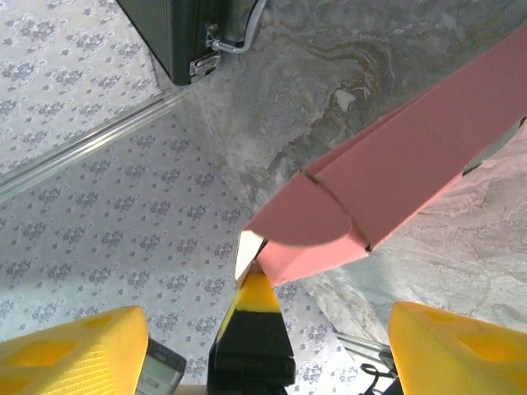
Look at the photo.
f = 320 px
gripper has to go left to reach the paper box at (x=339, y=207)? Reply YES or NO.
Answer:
NO.
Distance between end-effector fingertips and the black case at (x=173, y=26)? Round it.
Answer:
30 cm.
